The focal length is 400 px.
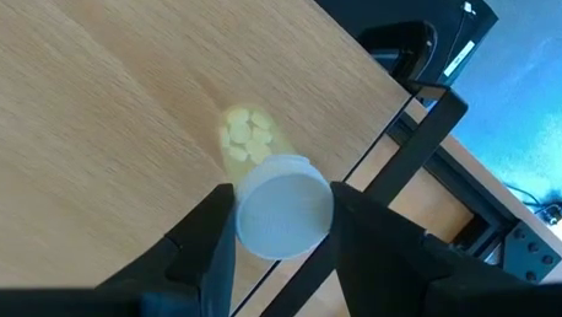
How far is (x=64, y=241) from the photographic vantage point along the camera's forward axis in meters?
0.16

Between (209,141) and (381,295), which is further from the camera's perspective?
(209,141)

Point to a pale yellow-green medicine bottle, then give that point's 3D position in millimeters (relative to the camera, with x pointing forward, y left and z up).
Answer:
(244, 136), at (148, 14, 8)

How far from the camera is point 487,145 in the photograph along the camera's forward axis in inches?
50.24

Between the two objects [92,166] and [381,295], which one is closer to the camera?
[381,295]

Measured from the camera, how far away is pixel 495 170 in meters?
1.30

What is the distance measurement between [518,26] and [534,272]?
3.503 ft

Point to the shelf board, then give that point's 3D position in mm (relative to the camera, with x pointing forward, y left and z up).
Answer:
(33, 65), at (139, 93, 35)

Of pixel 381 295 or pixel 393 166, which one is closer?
pixel 381 295

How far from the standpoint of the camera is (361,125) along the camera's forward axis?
0.17 metres

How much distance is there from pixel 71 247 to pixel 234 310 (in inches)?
3.03

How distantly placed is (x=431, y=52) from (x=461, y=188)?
0.426 feet

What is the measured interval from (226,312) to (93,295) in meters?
0.06

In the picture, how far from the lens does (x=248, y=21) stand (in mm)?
149

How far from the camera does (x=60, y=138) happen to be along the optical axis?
0.484 ft

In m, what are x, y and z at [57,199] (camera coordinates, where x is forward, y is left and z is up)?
(0.154, 0.091, -0.017)

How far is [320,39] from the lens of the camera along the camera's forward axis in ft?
0.51

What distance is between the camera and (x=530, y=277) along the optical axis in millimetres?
371

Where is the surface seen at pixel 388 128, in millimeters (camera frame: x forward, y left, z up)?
(173, -45, 13)
